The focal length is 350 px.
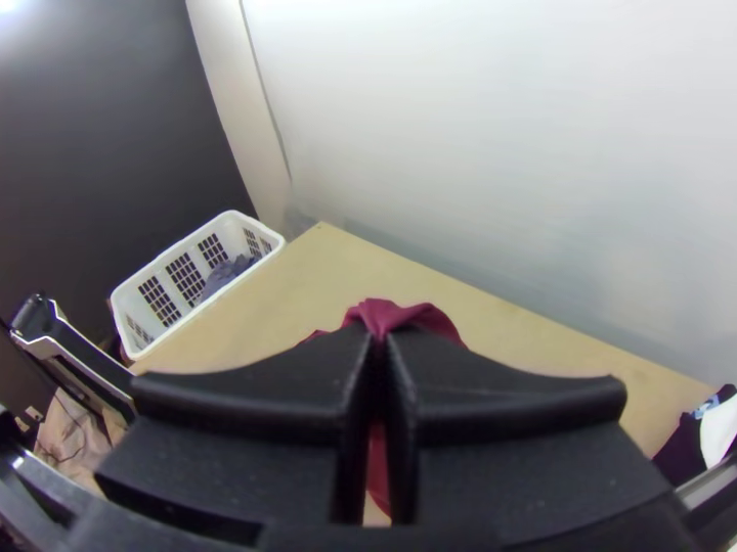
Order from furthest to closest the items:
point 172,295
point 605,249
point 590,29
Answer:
1. point 172,295
2. point 605,249
3. point 590,29

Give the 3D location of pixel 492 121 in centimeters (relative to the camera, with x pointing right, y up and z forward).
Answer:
(23.4, 28.7, 58.3)

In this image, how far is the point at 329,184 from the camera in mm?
1128

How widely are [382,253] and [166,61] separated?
1363mm

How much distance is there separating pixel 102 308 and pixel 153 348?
3.677 feet

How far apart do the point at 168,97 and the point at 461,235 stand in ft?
4.707

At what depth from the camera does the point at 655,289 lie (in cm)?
51.9

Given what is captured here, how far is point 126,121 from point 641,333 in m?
1.976

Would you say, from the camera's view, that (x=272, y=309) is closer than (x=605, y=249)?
No

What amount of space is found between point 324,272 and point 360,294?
5.04 inches

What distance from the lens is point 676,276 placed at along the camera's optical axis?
18.46 inches

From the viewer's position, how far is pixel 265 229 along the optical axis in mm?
1029

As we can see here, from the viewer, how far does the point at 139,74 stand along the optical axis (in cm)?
113.1

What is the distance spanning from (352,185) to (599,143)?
72.1cm

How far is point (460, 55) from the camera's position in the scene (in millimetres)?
538

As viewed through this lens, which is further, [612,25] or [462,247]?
[462,247]

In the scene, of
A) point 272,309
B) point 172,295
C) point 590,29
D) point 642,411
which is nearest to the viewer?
point 590,29

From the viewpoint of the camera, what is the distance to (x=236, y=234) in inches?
47.17

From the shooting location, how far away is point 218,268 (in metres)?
1.188

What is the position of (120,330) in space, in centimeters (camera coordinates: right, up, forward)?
(-69.6, -17.6, 80.3)

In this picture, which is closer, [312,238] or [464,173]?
[464,173]

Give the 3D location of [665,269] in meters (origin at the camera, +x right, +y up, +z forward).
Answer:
(0.550, -0.008, 0.480)

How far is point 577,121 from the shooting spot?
1.515ft
